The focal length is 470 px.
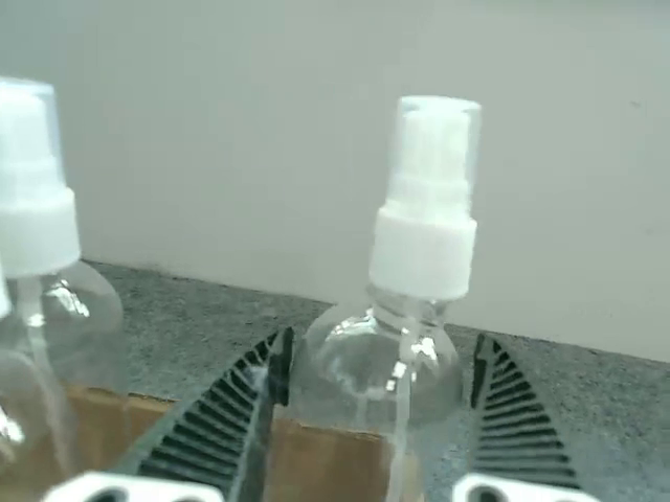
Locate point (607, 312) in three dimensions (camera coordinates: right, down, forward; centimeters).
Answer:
(16.6, 3.9, 30.2)

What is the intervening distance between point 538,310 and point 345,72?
0.19 m

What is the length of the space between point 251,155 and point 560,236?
199mm

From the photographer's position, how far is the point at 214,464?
3.23 inches

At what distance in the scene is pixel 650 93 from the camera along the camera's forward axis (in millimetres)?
254

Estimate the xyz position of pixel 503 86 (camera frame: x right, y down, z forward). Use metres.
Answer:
(0.087, -0.093, 0.265)

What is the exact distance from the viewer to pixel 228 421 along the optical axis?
0.303ft

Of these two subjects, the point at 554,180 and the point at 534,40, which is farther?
the point at 554,180

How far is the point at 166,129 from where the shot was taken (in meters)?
0.30

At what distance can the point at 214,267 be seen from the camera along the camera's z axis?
1.096ft

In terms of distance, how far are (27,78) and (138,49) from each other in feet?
0.27

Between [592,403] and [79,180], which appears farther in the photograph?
[79,180]

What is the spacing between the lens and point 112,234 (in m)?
0.34

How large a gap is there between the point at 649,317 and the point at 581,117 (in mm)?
136

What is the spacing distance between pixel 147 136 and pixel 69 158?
0.06 metres

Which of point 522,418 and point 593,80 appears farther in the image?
point 593,80

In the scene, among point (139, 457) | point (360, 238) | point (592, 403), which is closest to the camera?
point (139, 457)

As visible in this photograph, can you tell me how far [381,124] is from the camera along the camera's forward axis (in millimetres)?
283

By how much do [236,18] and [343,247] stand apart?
152 mm

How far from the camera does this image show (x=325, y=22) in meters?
0.27

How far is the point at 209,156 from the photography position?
30.6cm

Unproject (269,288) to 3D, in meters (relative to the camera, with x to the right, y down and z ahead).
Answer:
(-0.055, 0.026, 0.333)

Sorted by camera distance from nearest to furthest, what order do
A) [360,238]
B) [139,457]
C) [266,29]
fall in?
[139,457]
[266,29]
[360,238]
